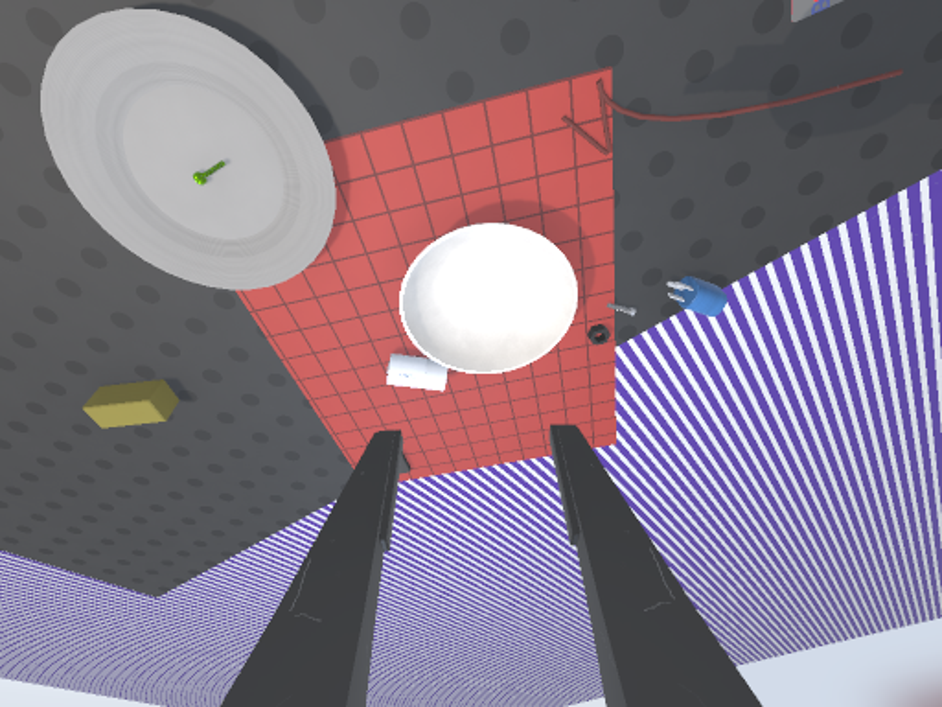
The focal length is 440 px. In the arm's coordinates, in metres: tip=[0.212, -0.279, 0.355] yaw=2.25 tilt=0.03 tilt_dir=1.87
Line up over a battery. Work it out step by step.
Battery: pixel (416, 372)
Where the gripper would land: (454, 139)
Error right in the picture ≈ -0.052 m
Error up in the picture ≈ -0.215 m
Picture right, in the arm's axes = (cos(yaw), sin(yaw)) = (cos(2.25), sin(2.25)) = (-0.628, 0.778)
Picture up, in the arm's axes = (-sin(yaw), cos(yaw)) = (-0.778, -0.628)
Move = error right * picture right + error up * picture up = -0.052 * (-0.628, 0.778) + (-0.215) * (-0.778, -0.628) = (0.200, 0.095) m
Target = tip + move = (0.212, -0.279) + (0.200, 0.095) = (0.412, -0.184) m
Length of the move = sqrt(0.200^2 + 0.095^2) = 0.221 m
Already lined up (within 0.02 m)? 0.221 >= 0.02, so no
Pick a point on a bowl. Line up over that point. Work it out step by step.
Bowl: pixel (488, 299)
Where the gripper would land: (454, 139)
Error right in the picture ≈ 0.025 m
Error up in the picture ≈ -0.145 m
Picture right, in the arm's axes = (cos(yaw), sin(yaw)) = (cos(2.25), sin(2.25)) = (-0.628, 0.778)
Picture up, in the arm's axes = (-sin(yaw), cos(yaw)) = (-0.778, -0.628)
Move = error right * picture right + error up * picture up = 0.025 * (-0.628, 0.778) + (-0.145) * (-0.778, -0.628) = (0.097, 0.111) m
Target = tip + move = (0.212, -0.279) + (0.097, 0.111) = (0.309, -0.168) m
Length of the move = sqrt(0.097^2 + 0.111^2) = 0.147 m
Already lined up (within 0.02 m)? 0.147 >= 0.02, so no
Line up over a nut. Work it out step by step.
Nut: pixel (600, 337)
Where the gripper would land: (454, 139)
Error right in the picture ≈ 0.146 m
Error up in the picture ≈ -0.201 m
Picture right, in the arm's axes = (cos(yaw), sin(yaw)) = (cos(2.25), sin(2.25)) = (-0.628, 0.778)
Picture up, in the arm's axes = (-sin(yaw), cos(yaw)) = (-0.778, -0.628)
Move = error right * picture right + error up * picture up = 0.146 * (-0.628, 0.778) + (-0.201) * (-0.778, -0.628) = (0.065, 0.240) m
Target = tip + move = (0.212, -0.279) + (0.065, 0.240) = (0.277, -0.039) m
Length of the move = sqrt(0.065^2 + 0.240^2) = 0.249 m
Already lined up (within 0.02 m)? 0.249 >= 0.02, so no
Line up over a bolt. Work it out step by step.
Bolt: pixel (201, 177)
Where the gripper would land: (454, 139)
Error right in the picture ≈ -0.198 m
Error up in the picture ≈ -0.018 m
Picture right, in the arm's axes = (cos(yaw), sin(yaw)) = (cos(2.25), sin(2.25)) = (-0.628, 0.778)
Picture up, in the arm's axes = (-sin(yaw), cos(yaw)) = (-0.778, -0.628)
Move = error right * picture right + error up * picture up = -0.198 * (-0.628, 0.778) + (-0.018) * (-0.778, -0.628) = (0.138, -0.143) m
Target = tip + move = (0.212, -0.279) + (0.138, -0.143) = (0.350, -0.422) m
Length of the move = sqrt(0.138^2 + (-0.143)^2) = 0.199 m
Already lined up (within 0.02 m)? 0.199 >= 0.02, so no
